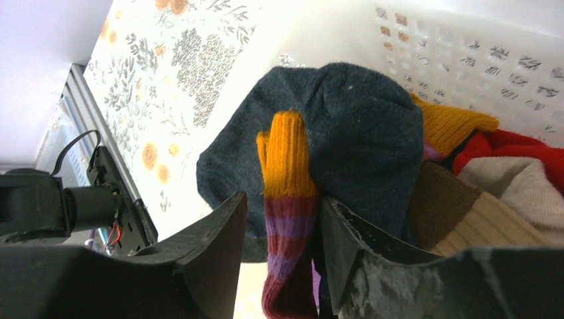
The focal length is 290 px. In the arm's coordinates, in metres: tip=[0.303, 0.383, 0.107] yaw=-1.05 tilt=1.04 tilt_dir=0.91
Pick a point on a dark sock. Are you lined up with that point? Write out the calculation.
Dark sock: pixel (360, 139)
Spot straight below the gripper: (353, 190)
Gap right in the image ≈ 0.044 m
Gap up in the image ≈ 0.025 m
Image right, in the arm's axes = (cos(yaw), sin(yaw)) = (cos(-1.05), sin(-1.05)) = (0.498, -0.867)
Image up, in the arm's axes = (-sin(yaw), cos(yaw)) = (0.867, 0.498)
Move = gap right * image right + gap up * image up = 0.044 * (0.498, -0.867) + 0.025 * (0.867, 0.498) = (0.044, -0.026) m
Goal = tip + move = (0.303, 0.383) + (0.044, -0.026) = (0.347, 0.357) m
Length of the move = sqrt(0.044^2 + (-0.026)^2) = 0.051 m
Lined up (within 0.02 m)? 0.051 >= 0.02, so no
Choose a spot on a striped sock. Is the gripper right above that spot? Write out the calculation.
Striped sock: pixel (287, 200)
Spot straight below the gripper: (353, 190)
Gap right in the image ≈ 0.017 m, after correcting for the viewing angle (in raw pixels, the point is left of the landing spot)
Gap up in the image ≈ 0.001 m
Image right, in the arm's axes = (cos(yaw), sin(yaw)) = (cos(-1.05), sin(-1.05)) = (0.498, -0.867)
Image up, in the arm's axes = (-sin(yaw), cos(yaw)) = (0.867, 0.498)
Move = gap right * image right + gap up * image up = 0.017 * (0.498, -0.867) + 0.001 * (0.867, 0.498) = (0.009, -0.014) m
Goal = tip + move = (0.303, 0.383) + (0.009, -0.014) = (0.312, 0.369) m
Length of the move = sqrt(0.009^2 + (-0.014)^2) = 0.017 m
Lined up (within 0.02 m)? 0.017 < 0.02, so yes
